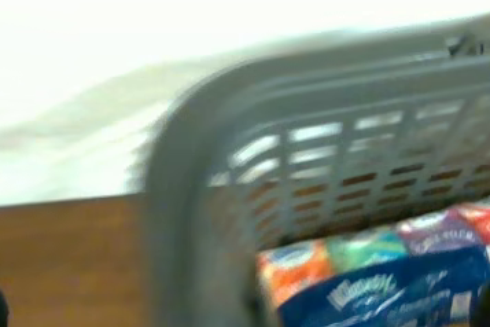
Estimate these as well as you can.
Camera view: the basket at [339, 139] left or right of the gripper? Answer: Right
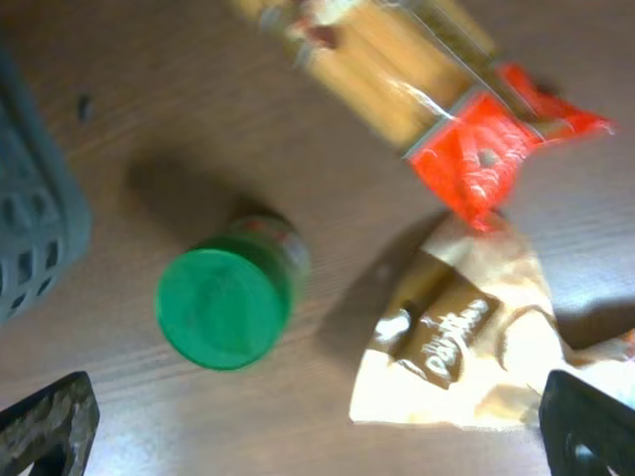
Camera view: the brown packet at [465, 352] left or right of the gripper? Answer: Right
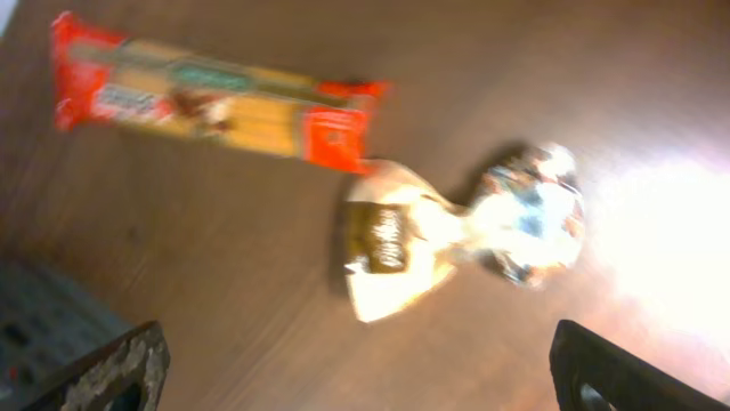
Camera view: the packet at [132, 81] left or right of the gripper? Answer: Left
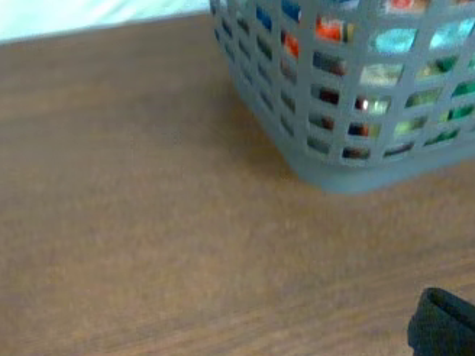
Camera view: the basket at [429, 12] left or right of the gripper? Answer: Right
